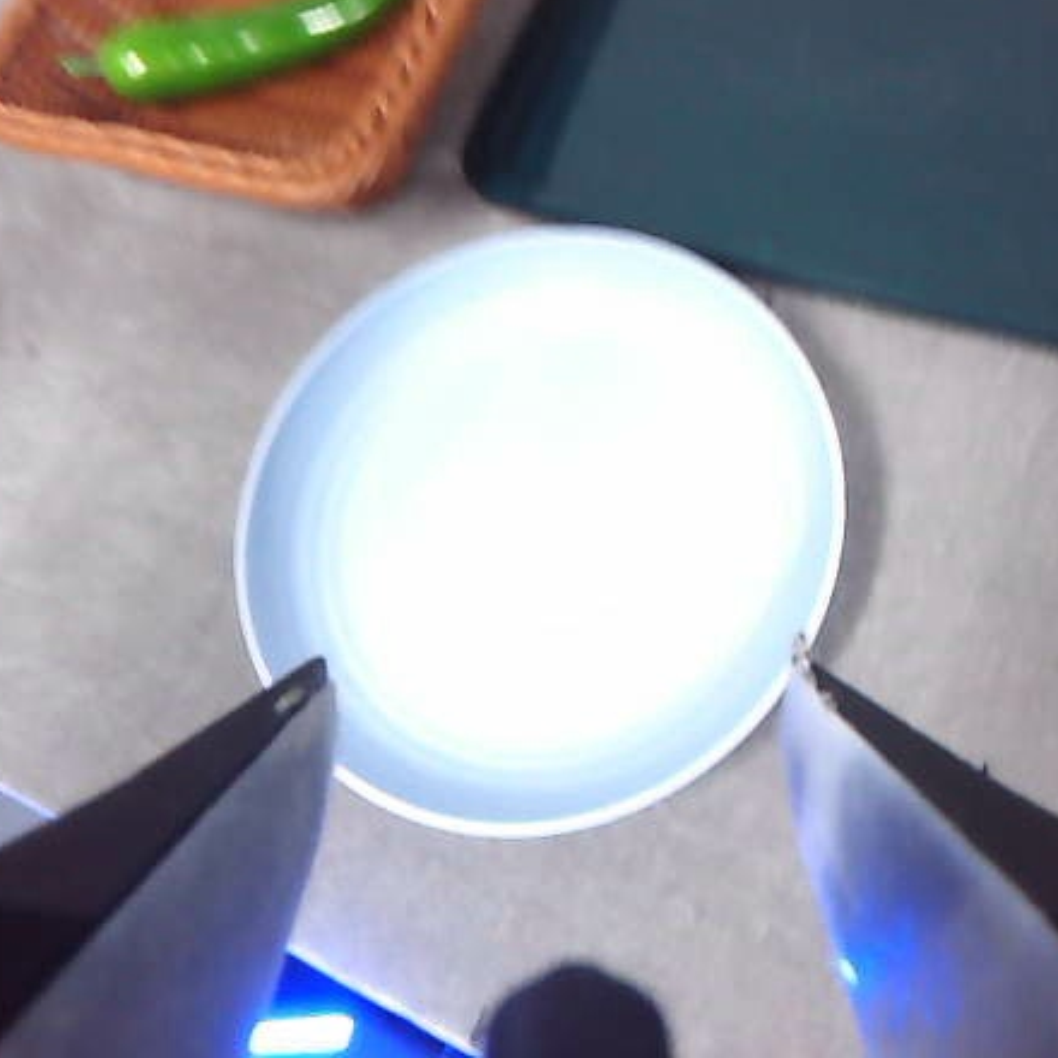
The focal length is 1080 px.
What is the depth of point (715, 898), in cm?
31.2
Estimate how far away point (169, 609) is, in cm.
39.3
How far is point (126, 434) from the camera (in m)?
0.425
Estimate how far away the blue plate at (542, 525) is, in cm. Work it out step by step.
True size ≈ 20.2 cm
Edges: (362, 301), (725, 756)
Size in the image = sqrt((725 - 362)^2 + (756 - 301)^2) = 582 px
Distance = focal length * true size / size in the image = 1080 * 20.2 / 582 = 37.5 cm
